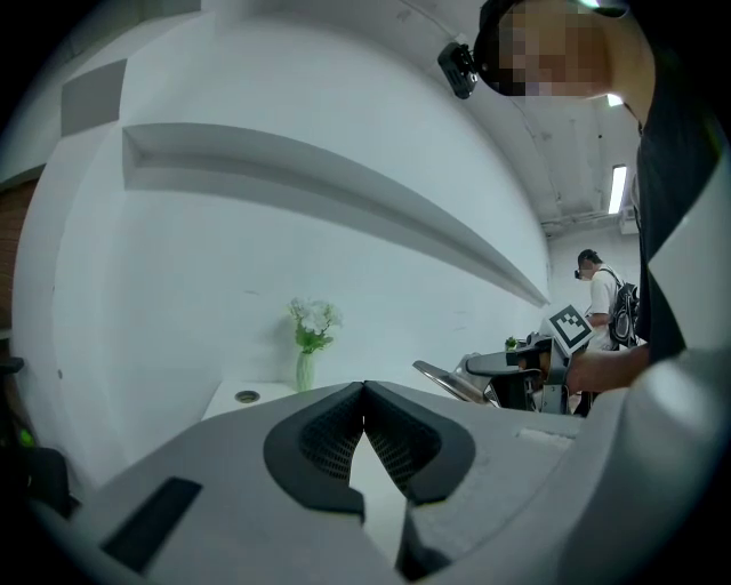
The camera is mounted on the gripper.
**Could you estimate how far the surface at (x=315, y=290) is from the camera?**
23 inches

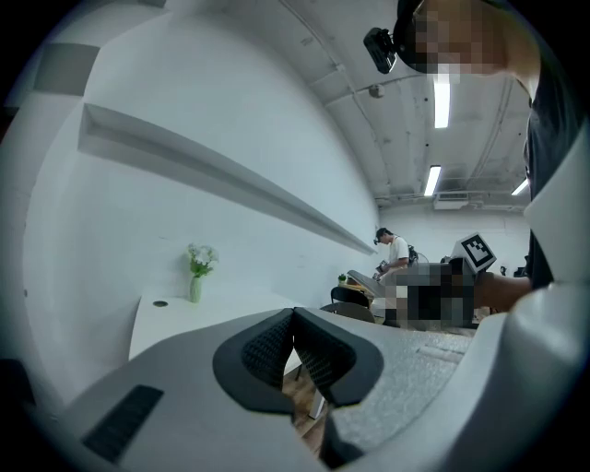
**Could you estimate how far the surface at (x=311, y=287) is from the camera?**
58 inches

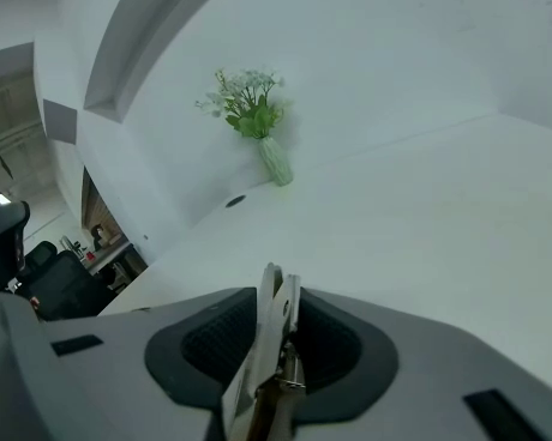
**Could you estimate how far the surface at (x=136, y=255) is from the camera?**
44 inches

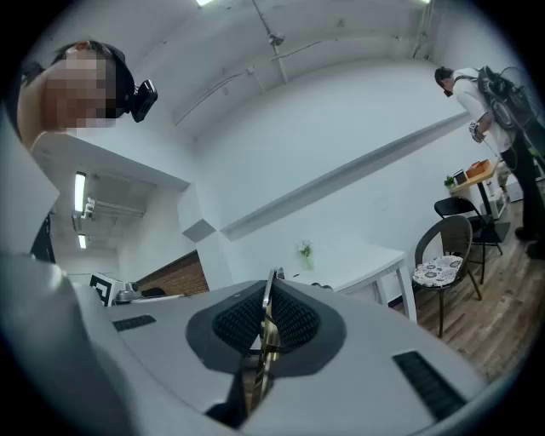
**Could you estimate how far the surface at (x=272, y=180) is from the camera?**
50 inches

